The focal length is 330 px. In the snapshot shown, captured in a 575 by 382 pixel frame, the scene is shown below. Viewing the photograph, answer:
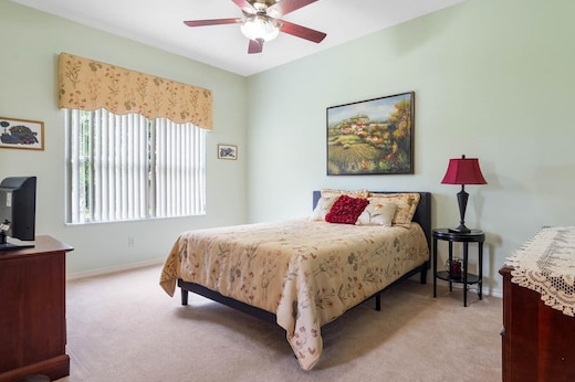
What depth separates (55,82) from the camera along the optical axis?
372 centimetres

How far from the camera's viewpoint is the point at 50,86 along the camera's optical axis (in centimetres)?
369

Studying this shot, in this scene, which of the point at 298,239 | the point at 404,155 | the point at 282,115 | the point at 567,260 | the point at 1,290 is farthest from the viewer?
the point at 282,115

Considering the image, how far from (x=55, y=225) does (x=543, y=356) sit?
14.2ft

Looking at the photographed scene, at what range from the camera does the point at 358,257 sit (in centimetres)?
242

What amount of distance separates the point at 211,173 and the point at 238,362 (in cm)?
351

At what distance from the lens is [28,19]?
139 inches

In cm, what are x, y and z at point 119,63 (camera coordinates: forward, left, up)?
(413, 205, 157)

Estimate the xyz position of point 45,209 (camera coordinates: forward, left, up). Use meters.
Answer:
(3.66, 2.61, -0.20)

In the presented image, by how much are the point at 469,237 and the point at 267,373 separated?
6.68ft

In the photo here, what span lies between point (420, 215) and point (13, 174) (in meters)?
4.24

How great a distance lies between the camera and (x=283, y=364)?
198 centimetres

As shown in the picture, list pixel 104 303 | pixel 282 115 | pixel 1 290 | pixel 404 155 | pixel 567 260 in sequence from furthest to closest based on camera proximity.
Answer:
pixel 282 115 > pixel 404 155 > pixel 104 303 > pixel 1 290 > pixel 567 260

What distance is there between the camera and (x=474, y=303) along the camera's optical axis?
2870 mm

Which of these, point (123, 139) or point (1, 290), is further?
point (123, 139)

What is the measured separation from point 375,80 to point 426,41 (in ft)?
2.24

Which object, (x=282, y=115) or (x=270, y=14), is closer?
(x=270, y=14)

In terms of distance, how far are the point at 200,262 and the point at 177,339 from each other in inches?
24.0

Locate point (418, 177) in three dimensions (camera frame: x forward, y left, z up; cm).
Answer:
(360, -148, 16)

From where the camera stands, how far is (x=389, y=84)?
12.5 ft

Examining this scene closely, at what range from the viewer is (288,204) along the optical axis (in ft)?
16.3

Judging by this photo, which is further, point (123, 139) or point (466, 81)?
point (123, 139)

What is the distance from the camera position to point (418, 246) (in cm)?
326
